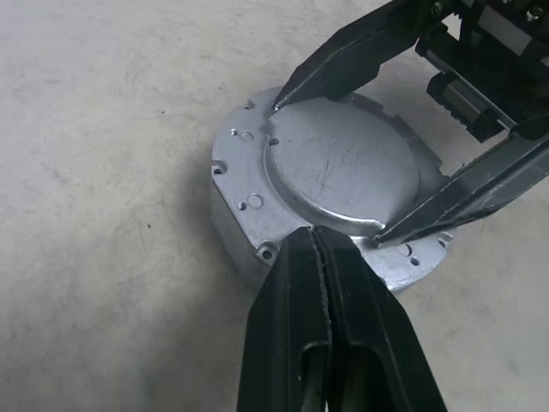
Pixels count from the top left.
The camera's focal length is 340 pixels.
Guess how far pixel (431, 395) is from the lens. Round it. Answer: 5 centimeters
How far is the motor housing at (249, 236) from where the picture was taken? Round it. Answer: 9 centimeters
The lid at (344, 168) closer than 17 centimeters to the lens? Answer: yep
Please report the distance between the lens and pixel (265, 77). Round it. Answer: 18 centimeters
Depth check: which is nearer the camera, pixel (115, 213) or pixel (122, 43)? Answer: pixel (115, 213)
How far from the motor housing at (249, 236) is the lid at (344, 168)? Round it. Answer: 4 centimeters
